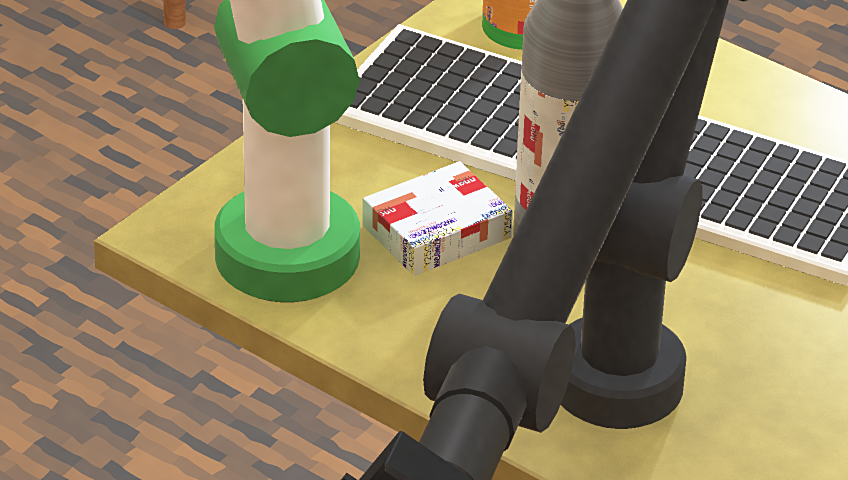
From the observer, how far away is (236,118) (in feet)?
12.181

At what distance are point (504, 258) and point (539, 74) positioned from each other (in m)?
0.227

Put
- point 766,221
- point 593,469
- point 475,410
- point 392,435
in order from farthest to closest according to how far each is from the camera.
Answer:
point 392,435, point 766,221, point 593,469, point 475,410

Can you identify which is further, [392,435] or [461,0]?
[392,435]

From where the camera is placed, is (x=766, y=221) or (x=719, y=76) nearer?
(x=766, y=221)

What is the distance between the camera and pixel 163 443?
325.3 cm

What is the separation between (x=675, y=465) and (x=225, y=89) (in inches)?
69.61

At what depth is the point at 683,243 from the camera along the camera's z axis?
2035 millimetres

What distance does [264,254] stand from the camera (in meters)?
2.187

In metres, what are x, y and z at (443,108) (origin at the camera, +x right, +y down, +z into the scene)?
(0.015, -0.102, 2.362)

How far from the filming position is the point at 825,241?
2.247m

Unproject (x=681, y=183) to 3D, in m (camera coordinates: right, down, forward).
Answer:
(0.170, -0.037, 2.012)

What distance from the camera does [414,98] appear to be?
2371 mm

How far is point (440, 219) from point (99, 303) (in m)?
1.258

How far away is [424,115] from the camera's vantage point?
92.67 inches

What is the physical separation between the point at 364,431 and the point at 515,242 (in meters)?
1.340

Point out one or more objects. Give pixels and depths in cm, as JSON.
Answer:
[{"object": "box", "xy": [437, 218], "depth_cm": 223.7}]

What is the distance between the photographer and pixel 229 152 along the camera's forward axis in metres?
2.340
